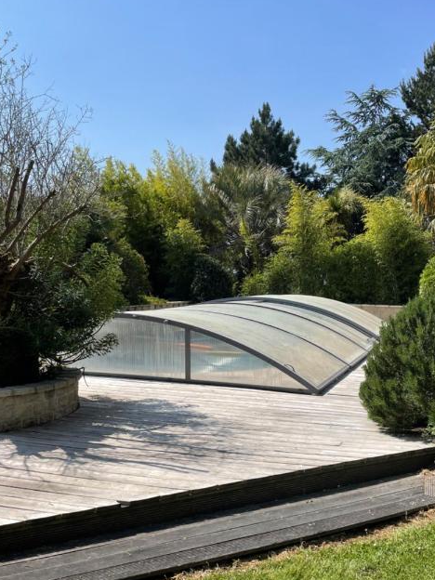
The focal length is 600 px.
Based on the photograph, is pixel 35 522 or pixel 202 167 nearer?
pixel 35 522

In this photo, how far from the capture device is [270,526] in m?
3.57

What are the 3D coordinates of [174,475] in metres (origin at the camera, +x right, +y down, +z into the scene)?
(-0.31, 1.31, 4.17)

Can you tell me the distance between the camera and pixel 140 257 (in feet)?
67.0

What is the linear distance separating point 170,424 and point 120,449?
100 centimetres

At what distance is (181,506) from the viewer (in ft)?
12.4

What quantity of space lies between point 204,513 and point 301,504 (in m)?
0.68

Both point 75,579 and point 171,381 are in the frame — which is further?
point 171,381

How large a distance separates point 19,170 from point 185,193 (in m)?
17.6

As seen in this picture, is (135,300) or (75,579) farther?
(135,300)

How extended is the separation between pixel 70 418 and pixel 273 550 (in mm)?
3418

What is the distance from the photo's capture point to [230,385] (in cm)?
806

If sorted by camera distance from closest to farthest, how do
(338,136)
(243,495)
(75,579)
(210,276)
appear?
(75,579) < (243,495) < (210,276) < (338,136)

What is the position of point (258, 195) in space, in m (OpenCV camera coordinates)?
(1.73, -3.90, 25.24)

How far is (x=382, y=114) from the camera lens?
32.4 m

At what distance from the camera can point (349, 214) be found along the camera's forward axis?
2407 cm

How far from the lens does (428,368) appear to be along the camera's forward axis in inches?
201

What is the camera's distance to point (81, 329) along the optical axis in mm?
6668

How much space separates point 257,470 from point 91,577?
163cm

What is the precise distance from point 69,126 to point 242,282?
49.4ft

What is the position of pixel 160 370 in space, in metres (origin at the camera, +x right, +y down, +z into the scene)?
(-0.82, 1.16, 8.58)

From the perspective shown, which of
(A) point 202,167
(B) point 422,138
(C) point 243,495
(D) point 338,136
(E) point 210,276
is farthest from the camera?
(D) point 338,136

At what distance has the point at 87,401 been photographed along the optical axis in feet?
23.4
